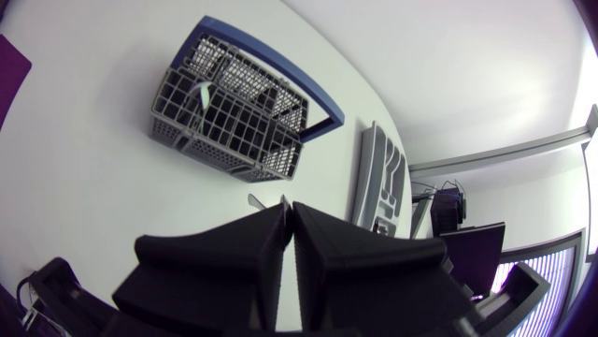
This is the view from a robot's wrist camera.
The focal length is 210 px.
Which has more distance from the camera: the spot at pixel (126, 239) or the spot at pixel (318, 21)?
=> the spot at pixel (318, 21)
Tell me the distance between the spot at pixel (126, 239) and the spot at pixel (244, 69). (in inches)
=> 12.5 inches
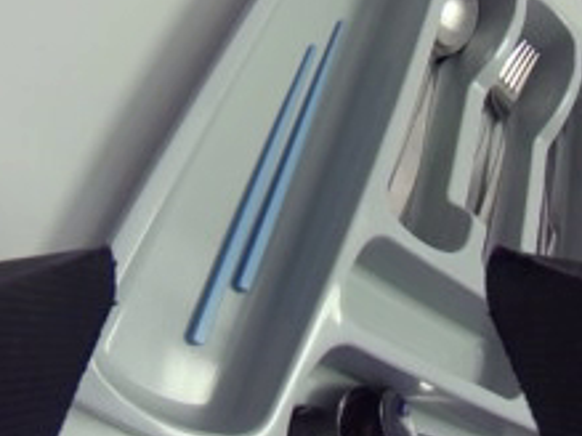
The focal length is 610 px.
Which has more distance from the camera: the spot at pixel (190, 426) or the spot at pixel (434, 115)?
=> the spot at pixel (434, 115)
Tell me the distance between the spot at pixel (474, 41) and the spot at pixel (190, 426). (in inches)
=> 12.0 inches
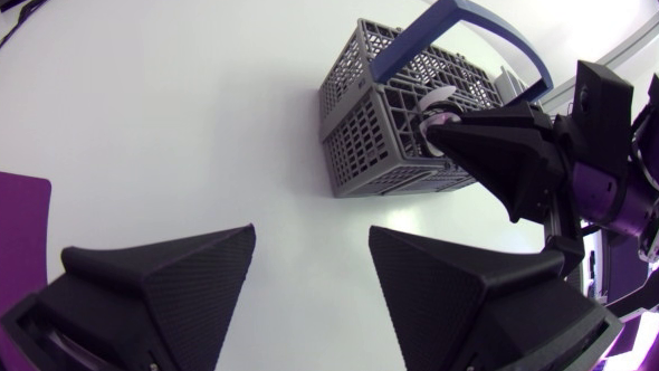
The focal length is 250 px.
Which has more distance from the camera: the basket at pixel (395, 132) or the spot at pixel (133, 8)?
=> the spot at pixel (133, 8)
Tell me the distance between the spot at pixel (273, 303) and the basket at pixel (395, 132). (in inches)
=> 7.3 inches
